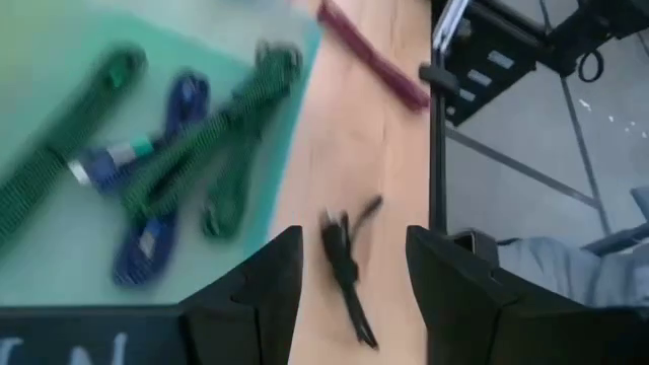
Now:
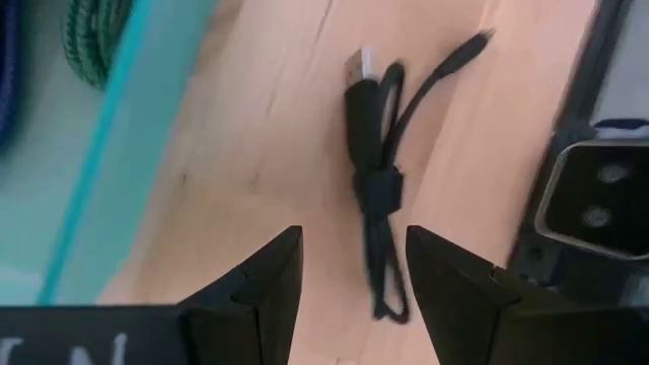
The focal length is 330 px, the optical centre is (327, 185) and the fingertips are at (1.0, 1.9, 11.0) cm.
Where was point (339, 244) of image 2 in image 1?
[327, 309]
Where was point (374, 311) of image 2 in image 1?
[357, 337]
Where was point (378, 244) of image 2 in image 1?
[351, 301]
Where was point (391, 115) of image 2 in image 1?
[346, 235]
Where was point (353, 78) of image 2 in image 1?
[325, 224]
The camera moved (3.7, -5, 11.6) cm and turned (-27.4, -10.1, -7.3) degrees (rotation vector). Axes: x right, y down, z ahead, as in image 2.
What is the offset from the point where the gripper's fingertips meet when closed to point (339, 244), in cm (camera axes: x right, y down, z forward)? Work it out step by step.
Match in image 1: (327, 309)
Lens distortion: small
Corrected for the turn = (327, 309) rotated by (27.4, 10.1, 7.3) degrees = (380, 149)
Disparity in y = 149 - 244 = -95 px
Pixels from centre = 149 - 185 = -36 px
Depth = (focal length * move down - pixels from centre * move ahead) / disparity = (330 * (-5) - (-36) * 11.6) / (-95) = (-1650 - (-417.6)) / (-95) = -1232.4 / (-95) = 13.0 cm
Right of the camera = (x - centre x) * depth / focal length = (339 - 327) * 13.0 / 330 = 0.5 cm
Down from the camera = (y - centre y) * depth / focal length = (244 - 185) * 13.0 / 330 = 2.3 cm
Offset = (right, down, depth) - fingertips = (0.5, 2.3, 13.0) - (1.0, 1.9, 11.0) = (-0.5, 0.4, 2.0) cm
Between the fingers? no
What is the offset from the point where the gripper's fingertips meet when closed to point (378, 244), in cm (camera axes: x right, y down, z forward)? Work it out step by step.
Match in image 1: (351, 301)
Lens distortion: small
Corrected for the turn = (351, 301) rotated by (27.4, 10.1, 7.3) degrees = (404, 145)
Disparity in y = 145 - 244 = -99 px
Pixels from centre = 145 - 185 = -40 px
Depth = (focal length * move down - pixels from centre * move ahead) / disparity = (330 * (-5) - (-40) * 11.6) / (-99) = (-1650 - (-464)) / (-99) = -1186 / (-99) = 12.0 cm
Right of the camera = (x - centre x) * depth / focal length = (378 - 327) * 12.0 / 330 = 1.9 cm
Down from the camera = (y - centre y) * depth / focal length = (244 - 185) * 12.0 / 330 = 2.1 cm
Offset = (right, down, depth) - fingertips = (1.9, 2.1, 12.0) - (1.0, 1.9, 11.0) = (0.9, 0.2, 1.0) cm
Between the fingers? maybe
